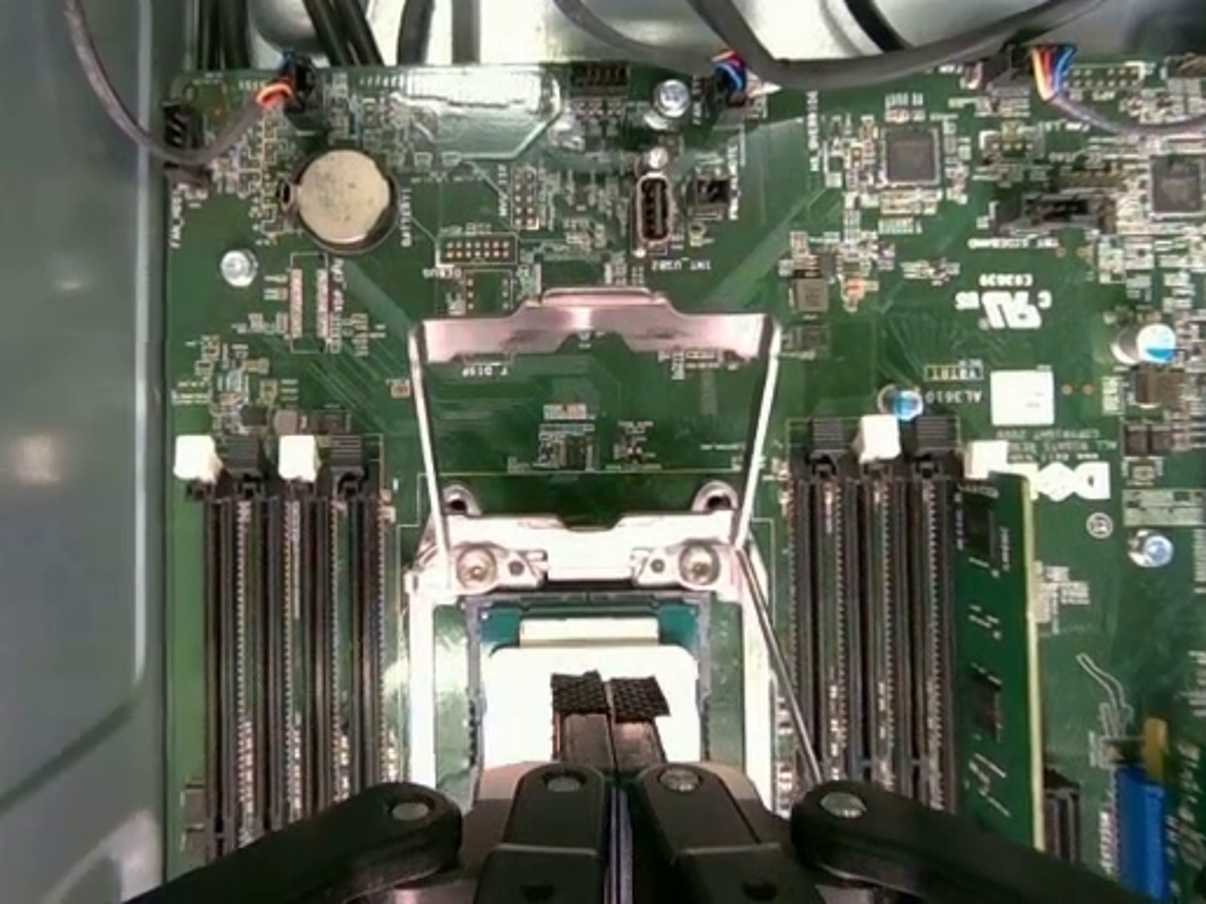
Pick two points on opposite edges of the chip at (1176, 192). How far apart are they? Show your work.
Real size ~ 1.3 cm
Endpoints: (1176, 155), (1176, 214)
Apparent size = 214 - 155 = 59 px
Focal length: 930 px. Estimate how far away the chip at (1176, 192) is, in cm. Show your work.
Depth = focal length * real size / apparent size = 930 * 1.3 / 59 = 20.5 cm
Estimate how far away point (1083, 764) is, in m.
0.195
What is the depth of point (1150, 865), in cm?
18.5
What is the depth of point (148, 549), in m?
0.192
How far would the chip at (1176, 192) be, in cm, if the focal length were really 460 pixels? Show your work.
Depth = focal length * real size / apparent size = 460 * 1.3 / 59 = 10.1 cm
